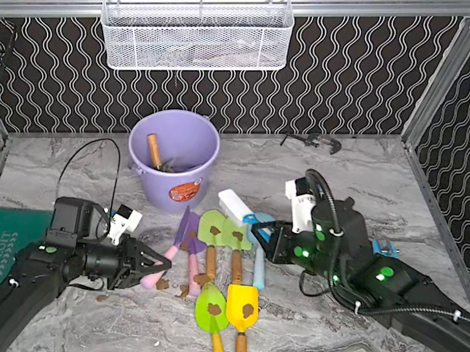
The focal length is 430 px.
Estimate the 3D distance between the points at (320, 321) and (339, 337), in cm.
4.6
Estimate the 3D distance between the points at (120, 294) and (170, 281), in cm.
11.0
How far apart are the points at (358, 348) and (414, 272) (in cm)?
36.5
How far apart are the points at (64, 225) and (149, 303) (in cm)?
33.4
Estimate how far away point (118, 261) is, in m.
0.728
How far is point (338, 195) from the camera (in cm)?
111.5
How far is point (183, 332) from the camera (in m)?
0.883
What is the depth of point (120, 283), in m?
0.741
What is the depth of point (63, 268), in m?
0.621
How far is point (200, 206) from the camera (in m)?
1.071
